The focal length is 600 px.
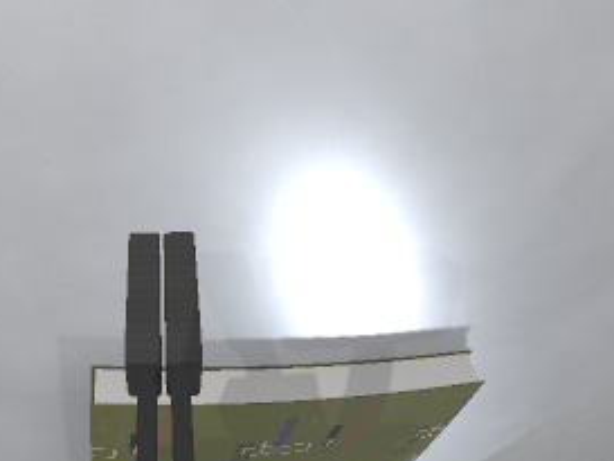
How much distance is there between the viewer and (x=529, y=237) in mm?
250

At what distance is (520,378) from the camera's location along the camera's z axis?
1.158ft

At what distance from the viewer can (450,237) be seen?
23.6 centimetres

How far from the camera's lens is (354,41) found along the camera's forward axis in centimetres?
16.4

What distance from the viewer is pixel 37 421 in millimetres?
276

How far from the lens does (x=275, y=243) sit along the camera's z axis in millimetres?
214

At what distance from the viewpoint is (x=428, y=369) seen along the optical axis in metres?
0.293

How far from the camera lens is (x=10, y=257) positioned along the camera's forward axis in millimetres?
191

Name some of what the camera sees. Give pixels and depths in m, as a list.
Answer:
- book (291, 421): 0.274 m
